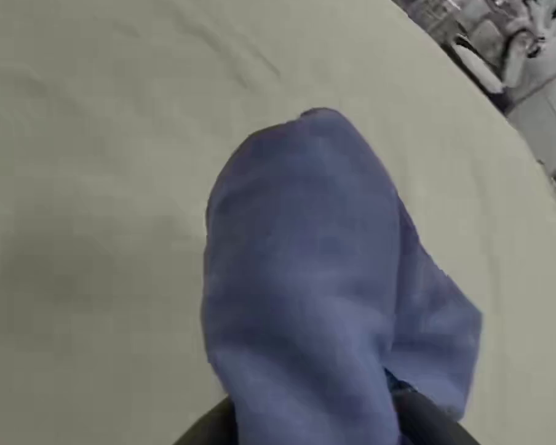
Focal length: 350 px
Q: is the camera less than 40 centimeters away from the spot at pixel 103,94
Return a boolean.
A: True
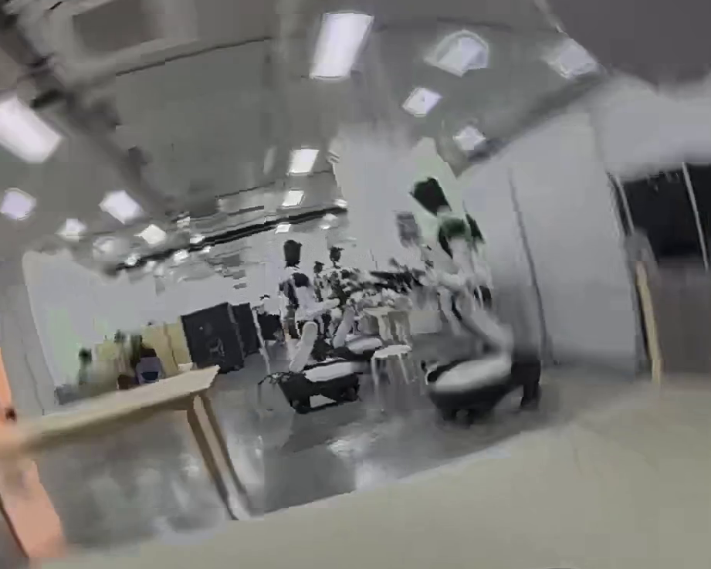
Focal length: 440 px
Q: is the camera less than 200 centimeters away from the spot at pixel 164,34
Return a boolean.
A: False
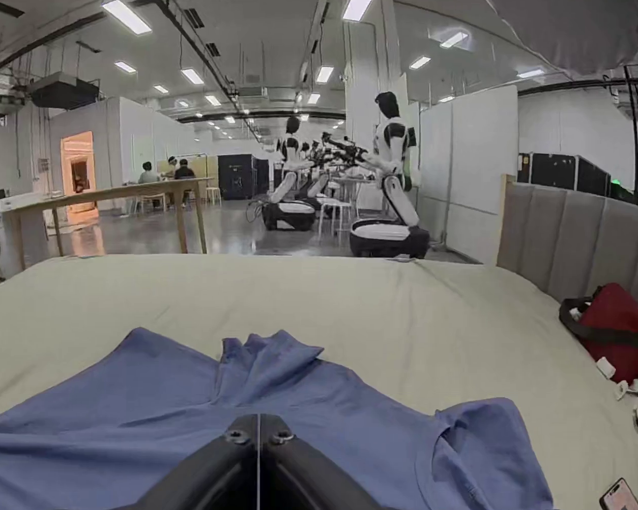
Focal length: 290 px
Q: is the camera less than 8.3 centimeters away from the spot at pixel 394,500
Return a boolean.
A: False
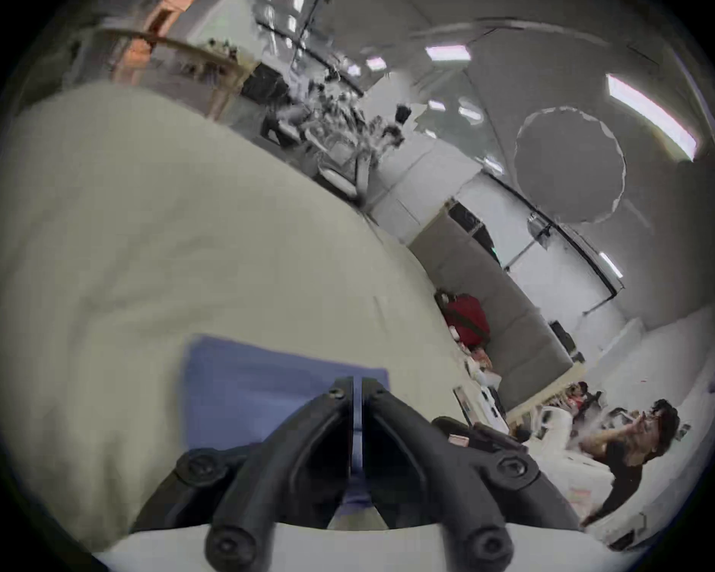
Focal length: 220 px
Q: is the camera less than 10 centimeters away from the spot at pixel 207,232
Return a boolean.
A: False
